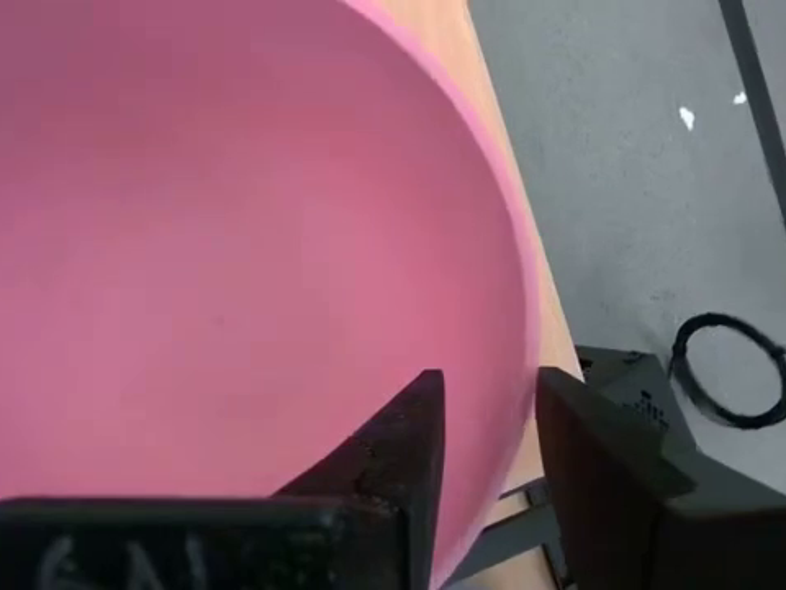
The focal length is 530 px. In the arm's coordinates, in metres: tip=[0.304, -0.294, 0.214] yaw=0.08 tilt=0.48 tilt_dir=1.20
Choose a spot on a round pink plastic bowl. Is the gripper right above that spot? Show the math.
Round pink plastic bowl: pixel (216, 236)
Spot straight below the gripper: (464, 385)
Error right in the picture ≈ -0.063 m
Error up in the picture ≈ 0.040 m
Picture right, in the arm's axes = (cos(yaw), sin(yaw)) = (cos(0.08), sin(0.08)) = (0.997, 0.080)
Picture up, in the arm's axes = (-sin(yaw), cos(yaw)) = (-0.080, 0.997)
Move = error right · picture right + error up · picture up = -0.063 · (0.997, 0.080) + 0.040 · (-0.080, 0.997) = (-0.066, 0.035) m
New position = tip + move = (0.304, -0.294) + (-0.066, 0.035) = (0.238, -0.259) m
Distance to move = √((-0.066)² + 0.035²) = 0.075 m
Lined up (within 0.02 m)? 0.075 ≥ 0.02, so no
